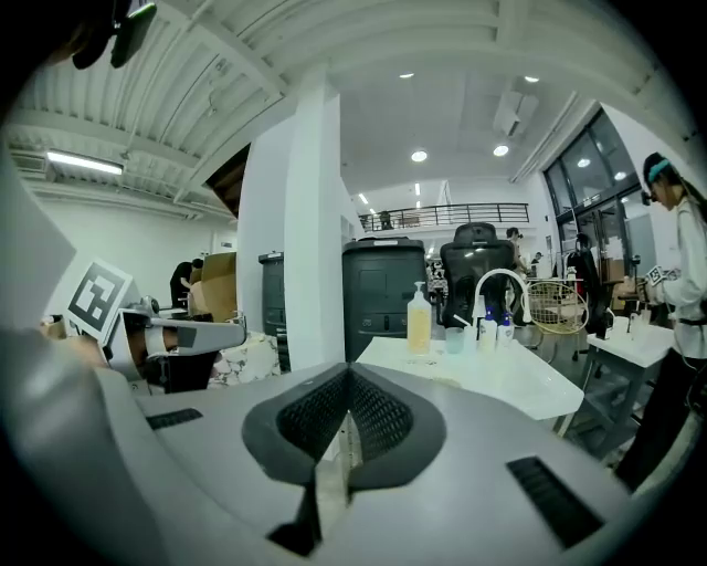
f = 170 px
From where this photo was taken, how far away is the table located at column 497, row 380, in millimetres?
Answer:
It's about 410 millimetres away.
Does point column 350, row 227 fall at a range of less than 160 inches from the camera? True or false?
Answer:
true
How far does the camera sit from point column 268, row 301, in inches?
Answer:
48.3 inches.
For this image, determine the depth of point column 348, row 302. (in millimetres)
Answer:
It's roughly 975 millimetres from the lens.
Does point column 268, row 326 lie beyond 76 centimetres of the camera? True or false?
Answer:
true
